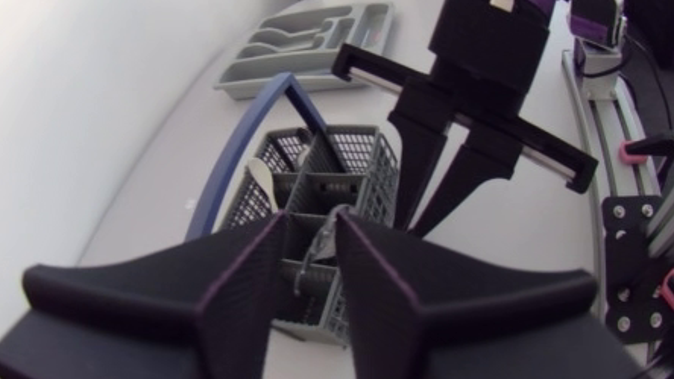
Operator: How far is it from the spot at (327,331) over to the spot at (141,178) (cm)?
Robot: 60.5 centimetres.
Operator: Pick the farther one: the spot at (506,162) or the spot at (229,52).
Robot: The spot at (229,52).
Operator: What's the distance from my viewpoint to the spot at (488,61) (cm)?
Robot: 10.7 centimetres.
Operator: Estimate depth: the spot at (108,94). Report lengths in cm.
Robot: 64.5 centimetres.
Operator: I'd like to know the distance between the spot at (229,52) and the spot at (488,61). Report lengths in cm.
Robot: 94.5 centimetres.
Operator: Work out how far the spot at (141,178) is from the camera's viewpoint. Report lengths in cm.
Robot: 68.4 centimetres.
